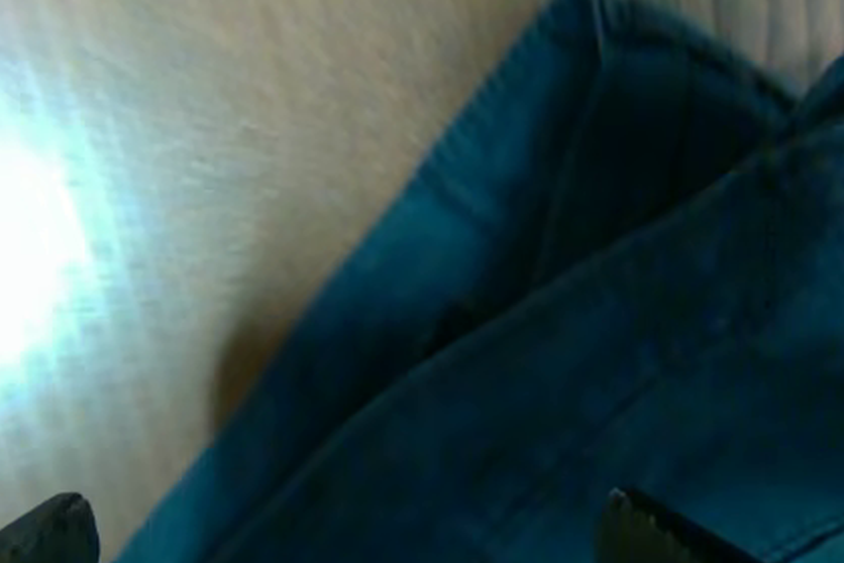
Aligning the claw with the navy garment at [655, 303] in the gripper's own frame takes 3in right and 0in up.
